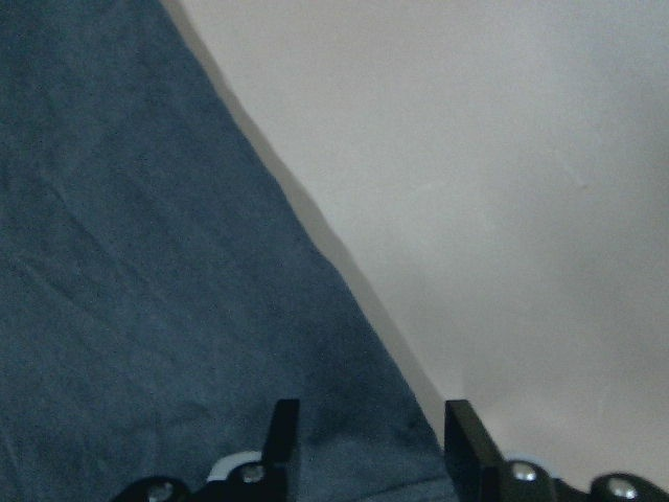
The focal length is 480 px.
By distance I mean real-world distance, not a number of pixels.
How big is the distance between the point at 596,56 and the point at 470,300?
0.322 ft

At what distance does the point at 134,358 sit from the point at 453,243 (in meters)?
0.13

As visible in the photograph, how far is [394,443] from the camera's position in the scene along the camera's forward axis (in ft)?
0.55

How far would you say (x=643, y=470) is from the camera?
0.563ft

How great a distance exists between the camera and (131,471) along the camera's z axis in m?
0.18

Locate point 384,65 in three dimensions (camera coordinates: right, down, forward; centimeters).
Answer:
(1.8, -6.9, 18.0)

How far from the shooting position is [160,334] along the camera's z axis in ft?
0.59

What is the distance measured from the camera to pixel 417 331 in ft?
0.59

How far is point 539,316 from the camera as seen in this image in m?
0.17

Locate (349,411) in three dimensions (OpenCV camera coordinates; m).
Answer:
(0.005, 0.057, 0.171)

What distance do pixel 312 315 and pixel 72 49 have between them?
13.8cm

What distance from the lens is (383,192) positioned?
7.09 inches

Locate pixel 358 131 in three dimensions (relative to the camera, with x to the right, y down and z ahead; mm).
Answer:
(8, -44, 181)

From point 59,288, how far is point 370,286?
11.9cm

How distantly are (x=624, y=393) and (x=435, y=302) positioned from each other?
0.07m

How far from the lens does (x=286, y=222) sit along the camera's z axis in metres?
0.18

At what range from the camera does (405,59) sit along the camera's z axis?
180 mm

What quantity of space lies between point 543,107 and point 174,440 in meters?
0.18
